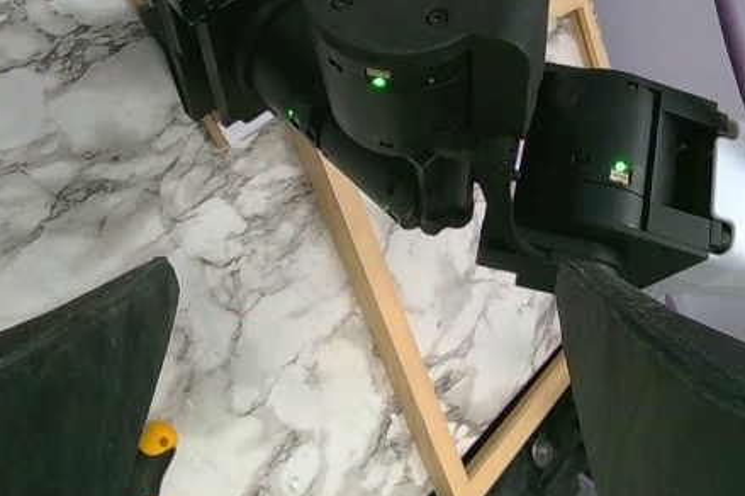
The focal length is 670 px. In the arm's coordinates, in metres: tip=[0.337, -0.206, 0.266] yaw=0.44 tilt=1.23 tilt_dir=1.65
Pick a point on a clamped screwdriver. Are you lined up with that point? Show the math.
Clamped screwdriver: pixel (158, 444)
Going straight down, the gripper lands at: (23, 310)
Gap right in the image ≈ 0.068 m
Gap up in the image ≈ -0.067 m
Image right, in the arm's axes = (cos(yaw), sin(yaw)) = (cos(0.44), sin(0.44)) = (0.905, 0.426)
Image up, in the arm's axes = (-sin(yaw), cos(yaw)) = (-0.426, 0.905)
Move = gap right × image right + gap up × image up = 0.068 × (0.905, 0.426) + (-0.067) × (-0.426, 0.905) = (0.090, -0.032) m
Target = tip + move = (0.337, -0.206) + (0.090, -0.032) = (0.427, -0.238) m
Distance to move = √(0.090² + (-0.032)²) = 0.096 m
Lined up (within 0.02 m)? 0.096 ≥ 0.02, so no
